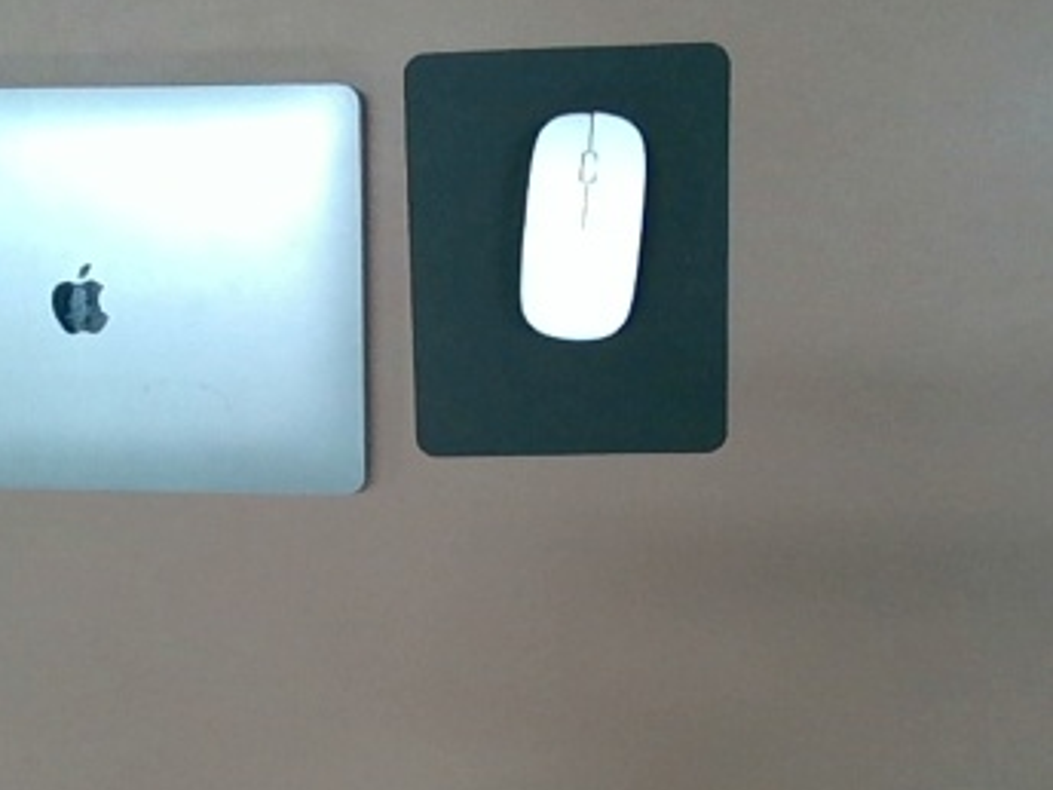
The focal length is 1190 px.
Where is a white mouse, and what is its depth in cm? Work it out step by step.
Location: (586, 169)
Edge pixels: (572, 338), (594, 112)
Span in the image = √((594 − 572)² + (338 − 112)²) = 227 px
Actual span ≈ 11.3 cm
Depth = focal length × actual span / span in the image = 1190 × 11.3 / 227 = 59.2 cm
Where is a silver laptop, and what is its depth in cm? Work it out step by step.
Location: (96, 286)
Edge pixels: (76, 90), (76, 488)
Span in the image = 488 − 90 = 398 px
Actual span ≈ 21.1 cm
Depth = focal length × actual span / span in the image = 1190 × 21.1 / 398 = 63.1 cm
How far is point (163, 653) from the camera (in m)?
0.669
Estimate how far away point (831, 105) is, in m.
0.596
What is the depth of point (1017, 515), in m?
0.627
